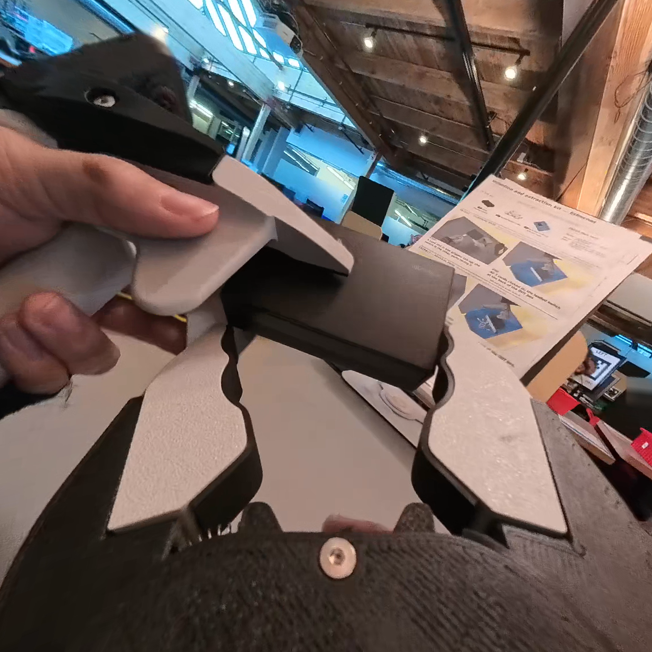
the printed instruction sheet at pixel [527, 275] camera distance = 20 inches
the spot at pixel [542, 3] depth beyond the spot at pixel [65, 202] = 106 inches
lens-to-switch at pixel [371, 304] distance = 5 inches
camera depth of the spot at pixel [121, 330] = 6 inches
